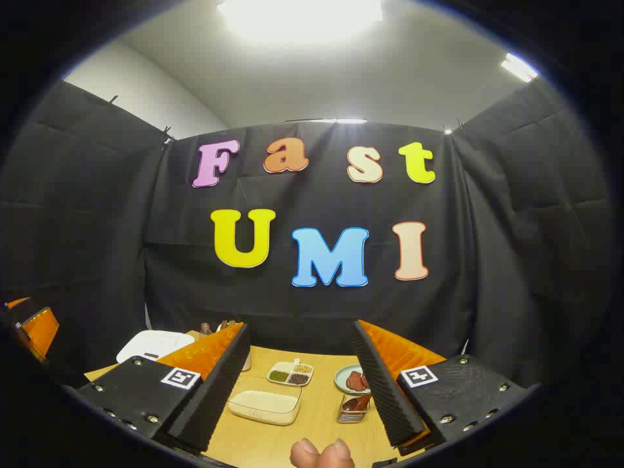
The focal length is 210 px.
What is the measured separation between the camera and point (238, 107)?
220.1 cm

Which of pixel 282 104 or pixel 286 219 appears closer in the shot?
pixel 286 219

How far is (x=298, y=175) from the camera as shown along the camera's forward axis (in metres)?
0.980

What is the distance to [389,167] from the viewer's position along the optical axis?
0.995m

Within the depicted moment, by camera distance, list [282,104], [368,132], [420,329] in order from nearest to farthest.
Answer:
[420,329], [368,132], [282,104]

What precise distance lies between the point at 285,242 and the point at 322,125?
76.8 centimetres

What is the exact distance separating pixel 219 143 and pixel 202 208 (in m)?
0.446

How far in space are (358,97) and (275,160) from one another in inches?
75.24

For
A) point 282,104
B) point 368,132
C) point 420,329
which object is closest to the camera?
point 420,329

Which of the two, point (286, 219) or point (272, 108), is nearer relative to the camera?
point (286, 219)

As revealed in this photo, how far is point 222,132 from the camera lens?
101.5 centimetres

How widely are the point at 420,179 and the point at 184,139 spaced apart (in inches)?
55.87

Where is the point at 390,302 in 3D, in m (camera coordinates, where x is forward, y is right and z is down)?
(0.859, 0.361, 0.350)

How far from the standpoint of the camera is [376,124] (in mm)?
1055

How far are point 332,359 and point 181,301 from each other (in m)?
0.810

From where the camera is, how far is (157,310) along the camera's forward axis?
86.9 cm

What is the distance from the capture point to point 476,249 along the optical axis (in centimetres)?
75.7

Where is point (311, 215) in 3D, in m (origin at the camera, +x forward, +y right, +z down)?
(0.954, -0.001, -0.096)

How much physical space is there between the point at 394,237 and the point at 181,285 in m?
1.086

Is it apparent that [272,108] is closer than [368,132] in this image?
No

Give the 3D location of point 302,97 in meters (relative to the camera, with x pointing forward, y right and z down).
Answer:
(2.049, -0.085, -1.912)

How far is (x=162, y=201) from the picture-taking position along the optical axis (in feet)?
3.118

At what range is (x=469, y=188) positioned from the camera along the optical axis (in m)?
0.864
